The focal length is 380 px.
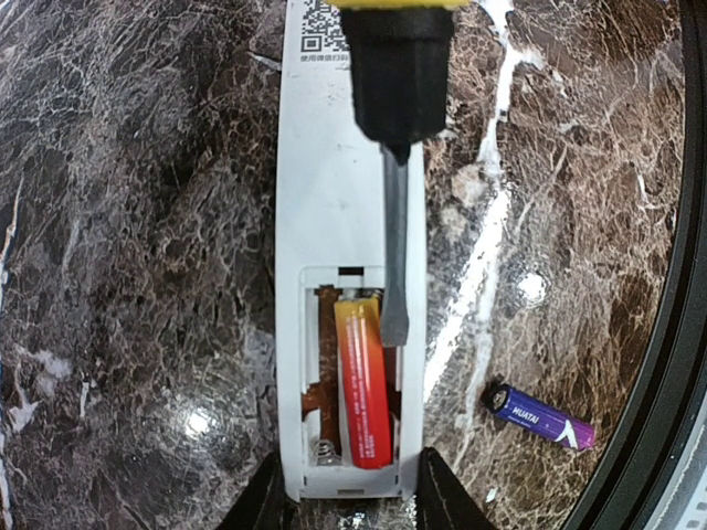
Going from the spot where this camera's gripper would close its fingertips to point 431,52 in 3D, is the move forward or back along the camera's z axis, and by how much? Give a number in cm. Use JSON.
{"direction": "back", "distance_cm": 5.4}

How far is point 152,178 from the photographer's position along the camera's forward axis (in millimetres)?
106

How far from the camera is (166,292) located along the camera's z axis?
0.104 m

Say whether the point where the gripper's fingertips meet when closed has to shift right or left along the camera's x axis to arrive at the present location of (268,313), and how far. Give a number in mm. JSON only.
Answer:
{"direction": "left", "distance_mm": 24}

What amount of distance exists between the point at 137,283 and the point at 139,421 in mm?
43

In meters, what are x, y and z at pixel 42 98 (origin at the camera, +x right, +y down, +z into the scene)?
(-0.118, -0.065, 0.105)

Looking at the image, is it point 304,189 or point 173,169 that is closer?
point 304,189

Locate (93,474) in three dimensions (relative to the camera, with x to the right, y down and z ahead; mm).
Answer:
(-86, 71, 97)

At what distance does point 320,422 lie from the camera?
93 mm

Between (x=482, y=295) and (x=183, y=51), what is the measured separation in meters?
0.130

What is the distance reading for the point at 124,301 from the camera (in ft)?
0.337

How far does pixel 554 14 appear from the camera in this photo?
0.123 metres

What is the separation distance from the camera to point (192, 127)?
0.356 feet

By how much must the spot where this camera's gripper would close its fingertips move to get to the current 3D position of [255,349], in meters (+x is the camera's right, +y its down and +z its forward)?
(-0.028, -0.030, 0.012)

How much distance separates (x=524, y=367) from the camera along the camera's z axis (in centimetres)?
11.0

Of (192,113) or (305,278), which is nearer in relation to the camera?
(305,278)

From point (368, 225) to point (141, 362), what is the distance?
7.9cm

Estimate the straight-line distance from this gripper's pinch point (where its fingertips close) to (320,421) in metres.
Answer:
0.016

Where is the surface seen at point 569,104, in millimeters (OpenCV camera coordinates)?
(87, -62, 119)

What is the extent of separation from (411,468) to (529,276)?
6.9 centimetres

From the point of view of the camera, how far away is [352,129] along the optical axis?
0.086m

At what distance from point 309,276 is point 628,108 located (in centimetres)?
15.3

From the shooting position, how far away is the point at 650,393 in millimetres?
112

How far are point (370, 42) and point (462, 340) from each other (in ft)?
0.301

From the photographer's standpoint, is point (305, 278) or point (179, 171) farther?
point (179, 171)
